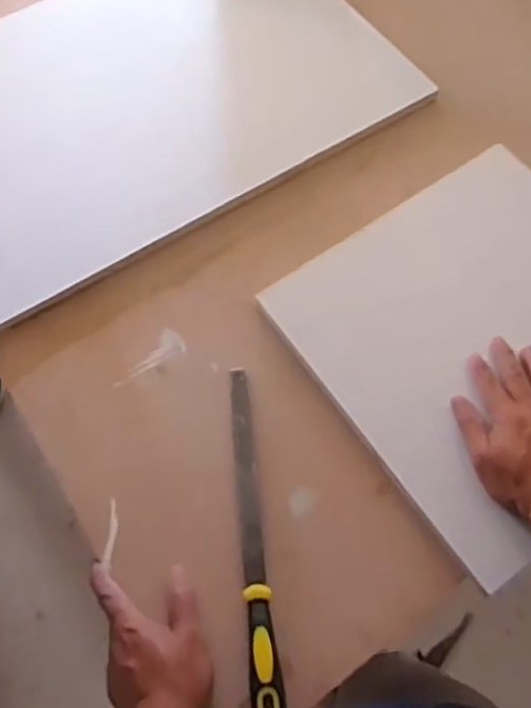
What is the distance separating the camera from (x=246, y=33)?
34.77 inches

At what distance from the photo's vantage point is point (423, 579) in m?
0.689

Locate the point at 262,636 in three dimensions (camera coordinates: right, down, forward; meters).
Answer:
(-0.004, 0.230, 0.639)

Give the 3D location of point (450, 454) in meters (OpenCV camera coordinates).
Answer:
(0.171, 0.090, 0.705)

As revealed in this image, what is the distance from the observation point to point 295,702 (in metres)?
0.633

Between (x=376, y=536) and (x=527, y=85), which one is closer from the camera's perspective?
(x=376, y=536)

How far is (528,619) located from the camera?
140.4 cm

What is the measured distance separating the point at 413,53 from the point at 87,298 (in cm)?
63.3

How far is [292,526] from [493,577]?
175 millimetres

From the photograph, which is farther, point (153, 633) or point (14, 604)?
point (14, 604)

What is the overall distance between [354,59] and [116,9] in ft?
1.071

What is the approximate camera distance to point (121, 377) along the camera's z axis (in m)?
0.742

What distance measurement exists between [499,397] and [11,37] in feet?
2.309

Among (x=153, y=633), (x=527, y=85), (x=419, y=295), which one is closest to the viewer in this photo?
(x=153, y=633)

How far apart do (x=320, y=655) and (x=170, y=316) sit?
13.58 inches

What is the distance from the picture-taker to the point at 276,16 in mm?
890

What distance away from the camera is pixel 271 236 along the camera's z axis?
80.8 cm

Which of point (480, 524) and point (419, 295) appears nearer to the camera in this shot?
point (480, 524)

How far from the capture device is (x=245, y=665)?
0.645 m

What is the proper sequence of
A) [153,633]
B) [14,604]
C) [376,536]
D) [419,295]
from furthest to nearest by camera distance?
[14,604] > [419,295] > [376,536] > [153,633]

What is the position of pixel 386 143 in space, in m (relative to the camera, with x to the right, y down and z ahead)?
(0.146, -0.254, 0.845)

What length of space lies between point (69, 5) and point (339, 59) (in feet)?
1.182

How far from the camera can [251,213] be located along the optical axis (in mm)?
813
